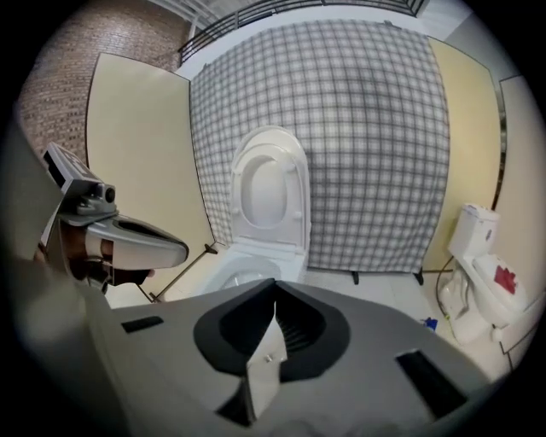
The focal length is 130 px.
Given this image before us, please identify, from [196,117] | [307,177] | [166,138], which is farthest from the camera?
[196,117]

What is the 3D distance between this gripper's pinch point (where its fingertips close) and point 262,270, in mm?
530

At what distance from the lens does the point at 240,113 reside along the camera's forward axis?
67.6 centimetres

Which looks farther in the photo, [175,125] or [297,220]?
[175,125]

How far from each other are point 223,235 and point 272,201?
2.895 ft

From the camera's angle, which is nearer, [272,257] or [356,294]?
[272,257]

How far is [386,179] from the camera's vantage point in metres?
0.539

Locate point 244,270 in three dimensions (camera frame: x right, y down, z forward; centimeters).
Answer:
(-14.9, 26.6, 60.2)

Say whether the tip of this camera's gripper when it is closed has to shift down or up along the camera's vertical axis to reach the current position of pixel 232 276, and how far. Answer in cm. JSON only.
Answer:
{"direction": "down", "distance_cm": 23.4}

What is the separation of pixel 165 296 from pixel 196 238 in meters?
0.589

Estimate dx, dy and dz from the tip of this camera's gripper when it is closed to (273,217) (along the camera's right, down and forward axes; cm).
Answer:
(0.2, -5.0, 50.1)

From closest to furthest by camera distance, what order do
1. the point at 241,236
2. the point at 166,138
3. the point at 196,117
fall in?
the point at 241,236, the point at 166,138, the point at 196,117

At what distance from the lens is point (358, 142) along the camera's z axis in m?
0.523

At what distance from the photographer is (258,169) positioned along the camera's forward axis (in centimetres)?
57.5

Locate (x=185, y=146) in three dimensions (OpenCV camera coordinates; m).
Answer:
(-0.796, -0.630, 0.936)

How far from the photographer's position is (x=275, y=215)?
60.3 cm

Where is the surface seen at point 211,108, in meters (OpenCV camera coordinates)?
(-0.481, -0.820, 0.751)

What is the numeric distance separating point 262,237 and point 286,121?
62.3 centimetres

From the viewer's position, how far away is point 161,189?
0.799m

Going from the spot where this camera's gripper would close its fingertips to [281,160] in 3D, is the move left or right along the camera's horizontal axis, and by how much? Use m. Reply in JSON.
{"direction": "right", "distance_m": 0.033}

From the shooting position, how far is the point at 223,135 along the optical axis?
0.796m

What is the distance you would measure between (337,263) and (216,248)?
1167 millimetres

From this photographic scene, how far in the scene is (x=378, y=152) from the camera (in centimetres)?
50.4

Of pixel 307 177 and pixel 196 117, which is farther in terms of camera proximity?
pixel 196 117

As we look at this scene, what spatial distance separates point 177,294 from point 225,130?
127.7cm

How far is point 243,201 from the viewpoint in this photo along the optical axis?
59.7 centimetres

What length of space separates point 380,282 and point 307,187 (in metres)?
0.911
